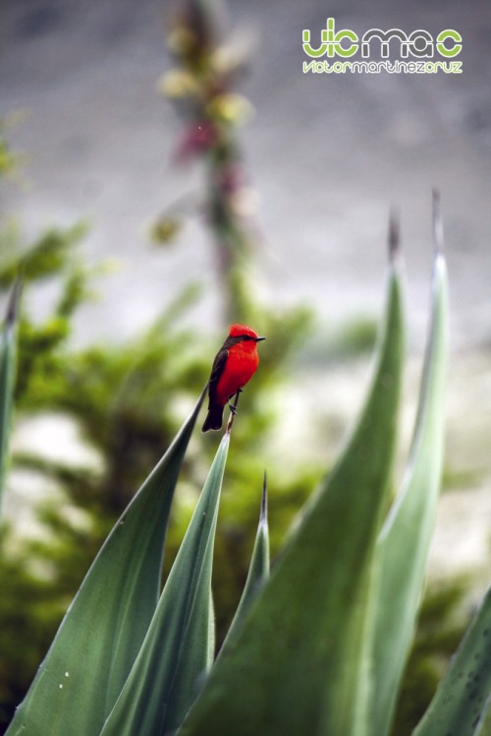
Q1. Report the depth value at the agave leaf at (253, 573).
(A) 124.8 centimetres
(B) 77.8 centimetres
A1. (A)

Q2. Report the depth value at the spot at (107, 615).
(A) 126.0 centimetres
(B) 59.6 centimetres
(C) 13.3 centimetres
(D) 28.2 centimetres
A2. (A)

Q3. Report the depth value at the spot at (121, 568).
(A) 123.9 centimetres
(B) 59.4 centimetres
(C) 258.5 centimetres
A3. (A)

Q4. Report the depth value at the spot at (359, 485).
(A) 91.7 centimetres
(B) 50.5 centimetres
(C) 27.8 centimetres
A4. (A)

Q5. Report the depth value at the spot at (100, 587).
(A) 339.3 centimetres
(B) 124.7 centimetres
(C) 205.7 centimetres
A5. (B)

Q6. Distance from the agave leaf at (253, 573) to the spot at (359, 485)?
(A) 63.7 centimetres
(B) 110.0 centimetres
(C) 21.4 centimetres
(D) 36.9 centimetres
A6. (D)

